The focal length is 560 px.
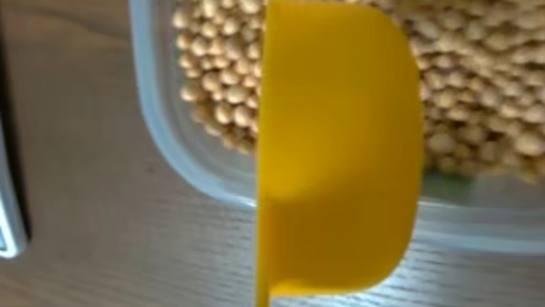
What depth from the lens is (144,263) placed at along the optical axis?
32.1 centimetres

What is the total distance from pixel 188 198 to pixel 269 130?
202mm

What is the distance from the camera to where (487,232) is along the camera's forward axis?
0.16m

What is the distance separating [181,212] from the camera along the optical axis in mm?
297

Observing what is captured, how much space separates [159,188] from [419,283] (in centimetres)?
14.1

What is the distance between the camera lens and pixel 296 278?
9.5 centimetres

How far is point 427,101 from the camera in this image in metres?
0.19

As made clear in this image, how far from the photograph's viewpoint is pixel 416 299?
260 mm

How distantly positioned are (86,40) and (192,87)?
0.380ft

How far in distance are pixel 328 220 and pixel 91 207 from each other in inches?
10.00

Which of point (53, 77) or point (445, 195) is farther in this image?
point (53, 77)

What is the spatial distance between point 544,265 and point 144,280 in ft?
0.70

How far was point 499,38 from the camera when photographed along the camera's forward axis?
0.18m

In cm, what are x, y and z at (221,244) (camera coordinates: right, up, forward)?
(-2.8, -4.9, 29.4)

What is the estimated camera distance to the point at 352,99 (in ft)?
0.34

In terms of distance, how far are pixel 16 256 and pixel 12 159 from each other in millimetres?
74

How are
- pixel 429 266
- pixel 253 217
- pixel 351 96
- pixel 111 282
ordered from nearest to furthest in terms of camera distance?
pixel 351 96 < pixel 429 266 < pixel 253 217 < pixel 111 282

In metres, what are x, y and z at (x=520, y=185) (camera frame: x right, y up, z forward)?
(0.077, -0.010, 0.176)

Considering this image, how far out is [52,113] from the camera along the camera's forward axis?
0.31m

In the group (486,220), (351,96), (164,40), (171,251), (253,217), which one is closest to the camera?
(351,96)

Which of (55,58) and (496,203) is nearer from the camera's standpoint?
(496,203)

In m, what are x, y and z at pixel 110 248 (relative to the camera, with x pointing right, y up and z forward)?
(-0.098, -0.057, 0.328)

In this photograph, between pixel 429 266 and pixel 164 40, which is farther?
pixel 429 266
